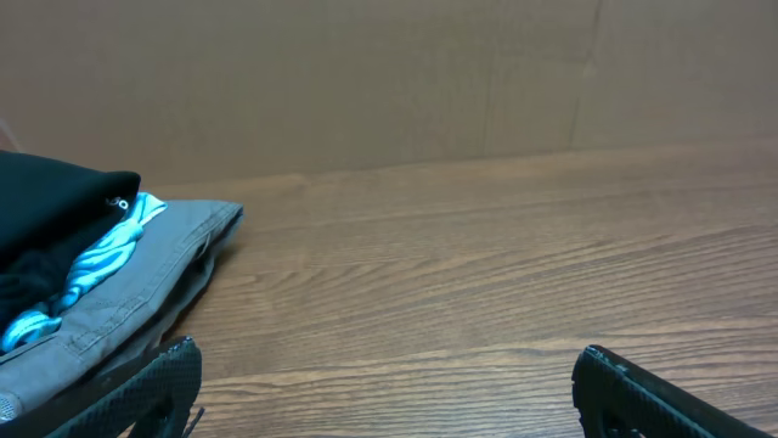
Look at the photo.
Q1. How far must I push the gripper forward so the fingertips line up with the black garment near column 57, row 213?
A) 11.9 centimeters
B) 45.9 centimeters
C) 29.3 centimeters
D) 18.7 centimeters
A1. D) 18.7 centimeters

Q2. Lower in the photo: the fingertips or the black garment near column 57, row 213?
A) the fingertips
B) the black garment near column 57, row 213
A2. A) the fingertips

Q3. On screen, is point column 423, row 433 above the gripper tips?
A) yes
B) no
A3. B) no

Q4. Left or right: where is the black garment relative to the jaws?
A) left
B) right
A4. A) left

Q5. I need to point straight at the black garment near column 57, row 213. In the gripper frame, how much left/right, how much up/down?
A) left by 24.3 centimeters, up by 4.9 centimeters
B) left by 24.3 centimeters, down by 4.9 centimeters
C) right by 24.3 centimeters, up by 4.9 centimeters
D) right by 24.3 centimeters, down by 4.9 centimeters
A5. B) left by 24.3 centimeters, down by 4.9 centimeters

